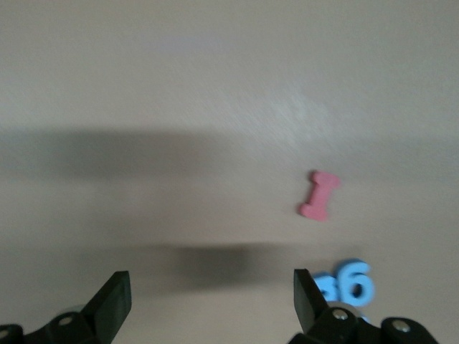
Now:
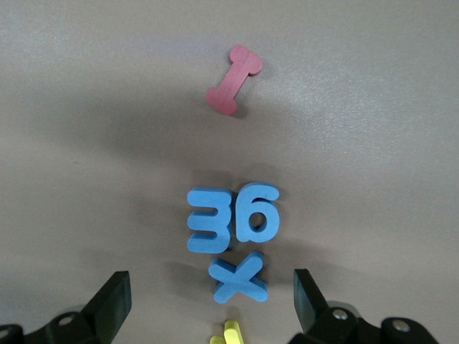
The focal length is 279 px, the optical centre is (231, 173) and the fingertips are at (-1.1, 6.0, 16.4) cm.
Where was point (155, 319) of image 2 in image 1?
out of view
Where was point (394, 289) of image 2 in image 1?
out of view
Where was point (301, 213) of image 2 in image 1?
[393, 281]
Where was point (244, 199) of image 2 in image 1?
[343, 276]
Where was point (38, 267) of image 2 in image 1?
out of view
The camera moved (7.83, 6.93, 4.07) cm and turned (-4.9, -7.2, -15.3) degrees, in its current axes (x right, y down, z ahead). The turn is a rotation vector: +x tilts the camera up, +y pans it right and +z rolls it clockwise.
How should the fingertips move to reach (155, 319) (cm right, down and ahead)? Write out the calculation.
Match in image 1: out of view, so can't triangulate
Depth by eye ≈ 17.3 cm
Right of the camera = (x − centre x) × depth ÷ focal length = (155 − 231) × 17.3 ÷ 279 = -4.7 cm
Down from the camera = (y − centre y) × depth ÷ focal length = (319 − 173) × 17.3 ÷ 279 = 9.1 cm
Offset = (right, down, depth) − fingertips = (-4.7, 9.1, 17.3) − (-1.1, 6.0, 16.4) = (-3.6, 3.1, 0.9) cm
Between the fingers? no
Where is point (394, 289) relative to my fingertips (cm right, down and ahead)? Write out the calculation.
Match in image 1: out of view, so can't triangulate
Depth by eye ≈ 15.8 cm
Right of the camera ≈ 9.4 cm
Down from the camera ≈ 6.7 cm
Offset = (right, down, depth) − fingertips = (9.4, 6.7, 15.8) − (-1.1, 6.0, 16.4) = (10.5, 0.7, -0.6) cm
Between the fingers? no
